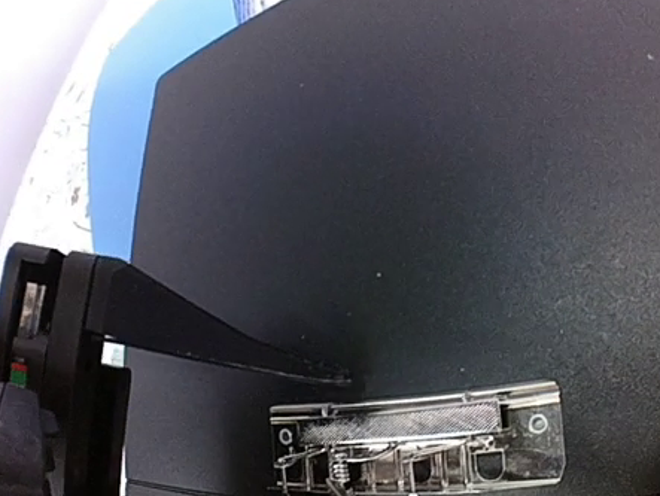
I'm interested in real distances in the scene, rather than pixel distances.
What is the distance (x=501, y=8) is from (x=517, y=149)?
0.066 metres

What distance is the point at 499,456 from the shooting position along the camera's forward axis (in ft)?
0.424

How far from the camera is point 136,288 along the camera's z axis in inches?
4.89

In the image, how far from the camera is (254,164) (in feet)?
0.765

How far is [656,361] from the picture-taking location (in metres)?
0.113

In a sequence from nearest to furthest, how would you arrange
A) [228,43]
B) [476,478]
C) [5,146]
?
[476,478] → [228,43] → [5,146]

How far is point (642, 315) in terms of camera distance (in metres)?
0.119

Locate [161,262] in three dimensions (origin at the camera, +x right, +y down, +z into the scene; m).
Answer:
(-0.089, 0.008, 0.259)

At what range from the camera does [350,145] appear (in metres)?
0.201

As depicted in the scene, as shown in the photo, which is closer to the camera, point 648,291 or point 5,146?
point 648,291

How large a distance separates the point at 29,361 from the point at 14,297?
1.7 cm

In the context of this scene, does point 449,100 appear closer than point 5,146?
Yes

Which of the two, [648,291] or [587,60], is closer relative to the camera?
[648,291]

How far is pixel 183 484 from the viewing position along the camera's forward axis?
20.6cm

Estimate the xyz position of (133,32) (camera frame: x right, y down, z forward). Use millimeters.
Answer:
(-171, -184, 388)

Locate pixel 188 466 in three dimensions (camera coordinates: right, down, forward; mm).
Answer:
(-65, 97, 207)

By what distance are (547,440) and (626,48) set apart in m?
0.128

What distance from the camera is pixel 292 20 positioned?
9.91 inches

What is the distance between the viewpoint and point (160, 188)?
27.7 centimetres

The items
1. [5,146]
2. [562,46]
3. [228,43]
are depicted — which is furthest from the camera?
[5,146]

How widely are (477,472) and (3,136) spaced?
0.664 meters

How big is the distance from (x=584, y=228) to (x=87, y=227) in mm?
347

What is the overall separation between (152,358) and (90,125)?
237 millimetres
